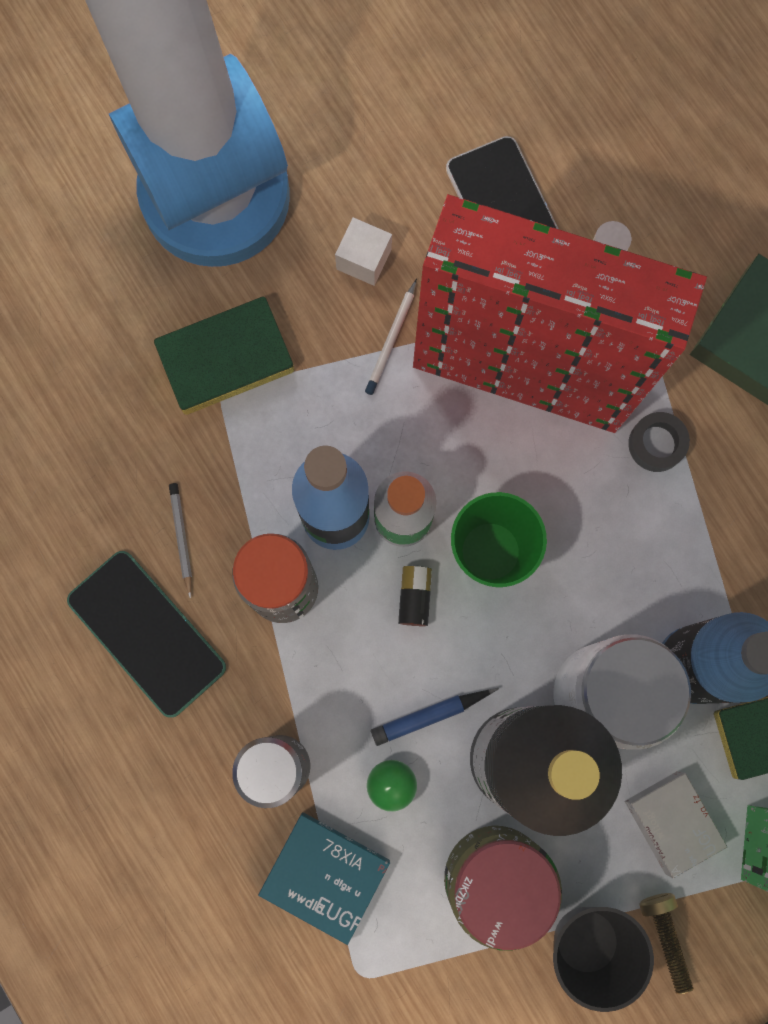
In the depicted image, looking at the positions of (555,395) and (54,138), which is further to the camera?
(54,138)

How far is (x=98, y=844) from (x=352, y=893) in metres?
0.222

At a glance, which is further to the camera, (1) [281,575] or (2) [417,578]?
(2) [417,578]

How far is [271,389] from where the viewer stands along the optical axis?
1158mm

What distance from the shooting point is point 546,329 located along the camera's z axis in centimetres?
94.3

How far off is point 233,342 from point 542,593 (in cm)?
35.2

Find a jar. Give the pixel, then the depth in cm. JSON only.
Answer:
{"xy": [502, 888], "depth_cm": 98.6}

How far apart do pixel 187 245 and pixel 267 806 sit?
1.635ft

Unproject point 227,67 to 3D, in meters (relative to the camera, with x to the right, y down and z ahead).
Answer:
(-0.126, -0.359, 1.037)

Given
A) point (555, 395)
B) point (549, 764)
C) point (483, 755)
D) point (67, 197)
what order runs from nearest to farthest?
point (549, 764), point (483, 755), point (555, 395), point (67, 197)

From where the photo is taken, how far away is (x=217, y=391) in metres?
1.132

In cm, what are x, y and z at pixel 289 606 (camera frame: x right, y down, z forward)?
(-7.4, 7.4, 100.3)

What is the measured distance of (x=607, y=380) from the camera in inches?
39.83

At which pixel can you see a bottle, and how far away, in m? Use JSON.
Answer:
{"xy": [724, 658], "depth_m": 0.949}

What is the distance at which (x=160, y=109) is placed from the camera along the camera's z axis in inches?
37.90

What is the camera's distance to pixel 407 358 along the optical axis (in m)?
1.163

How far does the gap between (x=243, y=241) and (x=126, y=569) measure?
30.9 cm

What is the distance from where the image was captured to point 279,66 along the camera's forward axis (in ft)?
3.961

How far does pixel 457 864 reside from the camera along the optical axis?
1.007m
